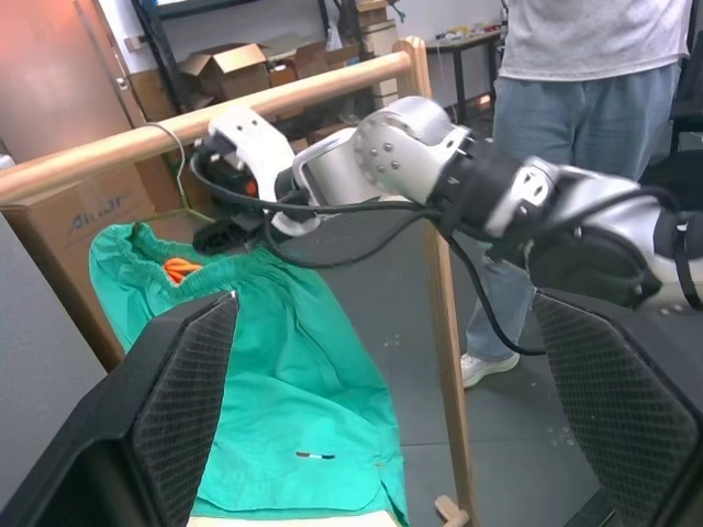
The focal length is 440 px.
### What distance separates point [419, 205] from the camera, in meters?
It's 0.294 m away.

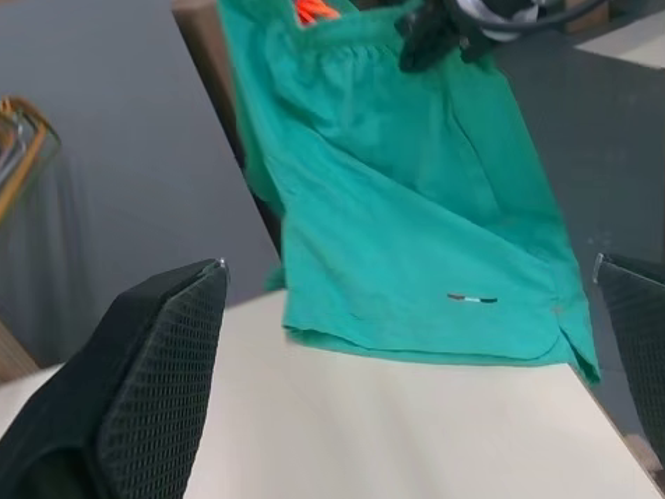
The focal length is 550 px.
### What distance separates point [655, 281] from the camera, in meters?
It's 0.083 m away.

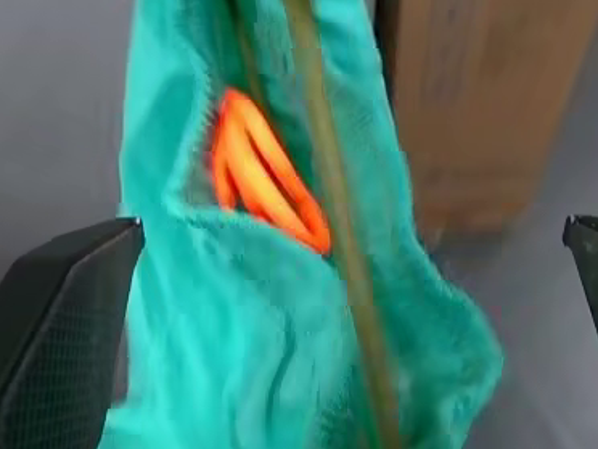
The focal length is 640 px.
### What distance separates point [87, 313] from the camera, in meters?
It's 0.081 m away.

